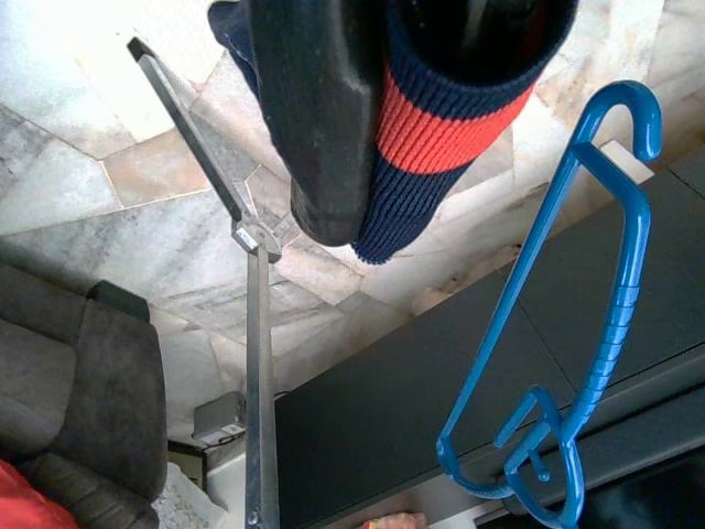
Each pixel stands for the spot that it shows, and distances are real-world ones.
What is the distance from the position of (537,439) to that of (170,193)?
787 mm

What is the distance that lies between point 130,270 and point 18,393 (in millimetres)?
354

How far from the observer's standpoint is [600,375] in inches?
7.09

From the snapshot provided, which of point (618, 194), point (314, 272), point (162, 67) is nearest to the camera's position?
point (618, 194)

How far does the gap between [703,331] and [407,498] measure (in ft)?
1.89

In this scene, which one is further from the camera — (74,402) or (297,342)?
(297,342)

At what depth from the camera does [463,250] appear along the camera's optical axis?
3.714ft

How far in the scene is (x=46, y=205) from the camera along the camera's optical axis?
2.609ft

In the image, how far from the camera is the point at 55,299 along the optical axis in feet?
2.62

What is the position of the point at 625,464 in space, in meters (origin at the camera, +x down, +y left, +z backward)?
(0.335, -0.470, -0.743)

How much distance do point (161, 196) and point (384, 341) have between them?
0.54 m

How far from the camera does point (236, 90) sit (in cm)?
73.8

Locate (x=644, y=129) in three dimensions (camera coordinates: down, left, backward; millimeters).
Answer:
(-44, -94, -139)

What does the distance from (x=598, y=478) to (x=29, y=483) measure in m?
0.89

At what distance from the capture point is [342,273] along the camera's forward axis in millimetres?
1093

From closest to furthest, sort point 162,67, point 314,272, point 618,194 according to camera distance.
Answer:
point 618,194
point 162,67
point 314,272

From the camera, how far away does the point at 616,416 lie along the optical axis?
75.7 centimetres

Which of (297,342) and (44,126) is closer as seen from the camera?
(44,126)

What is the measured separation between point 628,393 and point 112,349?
35.78 inches

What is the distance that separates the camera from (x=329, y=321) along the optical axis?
1217mm

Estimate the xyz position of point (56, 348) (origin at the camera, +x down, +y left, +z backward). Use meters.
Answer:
(0.132, 0.484, -0.720)

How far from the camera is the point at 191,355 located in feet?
3.90

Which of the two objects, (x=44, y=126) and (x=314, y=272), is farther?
(x=314, y=272)
